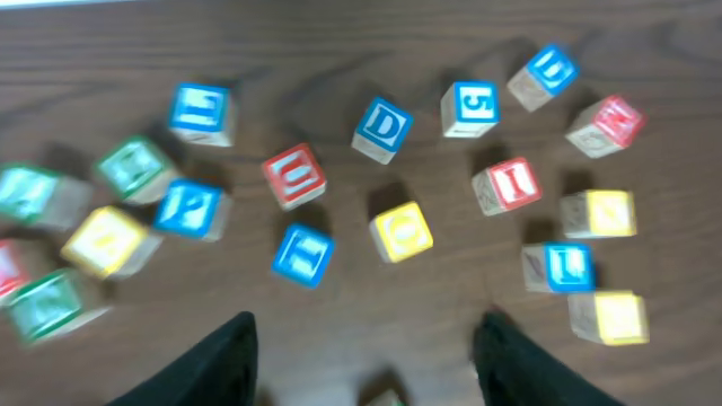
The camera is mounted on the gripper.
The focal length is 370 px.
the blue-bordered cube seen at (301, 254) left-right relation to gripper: left
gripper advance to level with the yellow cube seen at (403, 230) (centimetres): 13.1
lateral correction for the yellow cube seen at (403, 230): right
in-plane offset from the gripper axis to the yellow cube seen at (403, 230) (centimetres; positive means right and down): (2.6, 4.5)
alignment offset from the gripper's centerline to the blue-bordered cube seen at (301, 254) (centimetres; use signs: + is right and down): (-3.7, 5.3)
